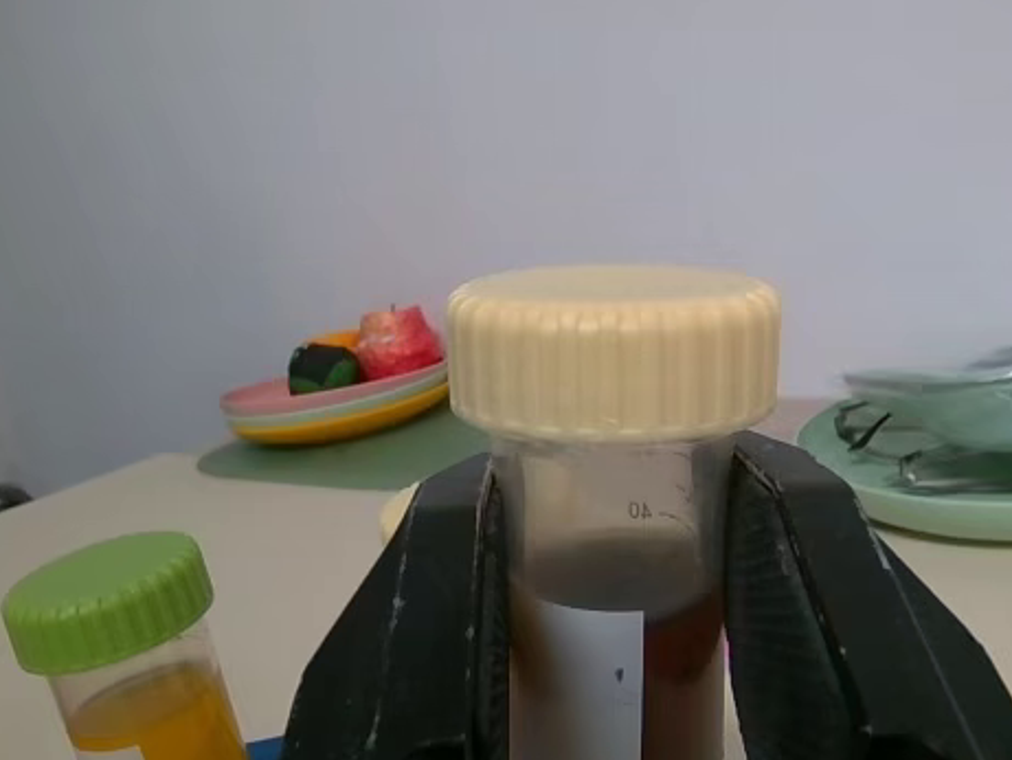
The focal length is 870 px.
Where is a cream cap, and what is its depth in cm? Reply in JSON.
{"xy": [635, 352], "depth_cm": 7.2}
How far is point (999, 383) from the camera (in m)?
0.355
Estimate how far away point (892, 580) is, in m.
0.067
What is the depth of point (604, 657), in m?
0.084
